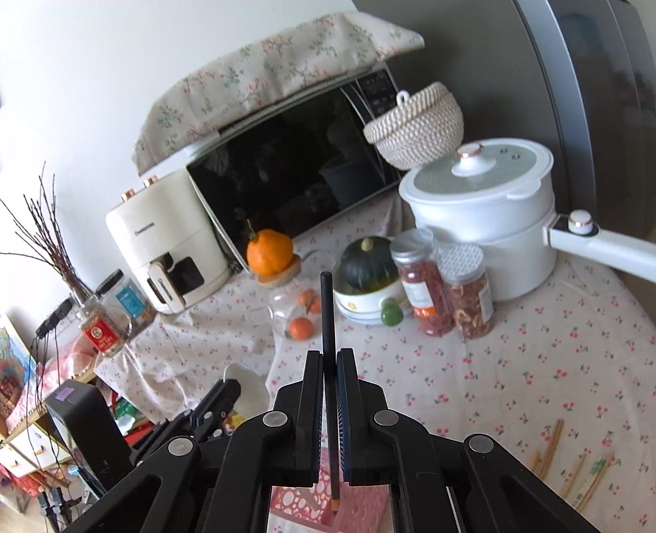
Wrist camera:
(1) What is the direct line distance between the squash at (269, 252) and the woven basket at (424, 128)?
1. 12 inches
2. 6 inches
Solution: 1.
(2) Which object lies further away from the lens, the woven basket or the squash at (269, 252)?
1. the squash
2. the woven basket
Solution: 1.
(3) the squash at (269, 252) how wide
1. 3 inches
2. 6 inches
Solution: 1.
